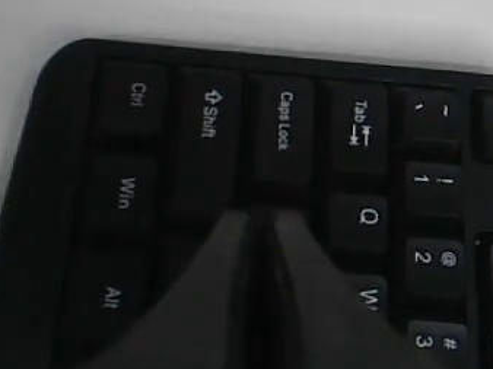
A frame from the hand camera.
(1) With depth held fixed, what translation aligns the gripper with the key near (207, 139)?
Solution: Left 11 millimetres; up 2 millimetres
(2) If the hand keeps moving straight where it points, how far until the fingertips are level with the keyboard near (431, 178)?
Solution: Approx. 60 millimetres
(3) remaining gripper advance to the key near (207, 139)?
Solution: Approx. 62 millimetres
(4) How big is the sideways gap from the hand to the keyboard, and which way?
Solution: Right 44 millimetres
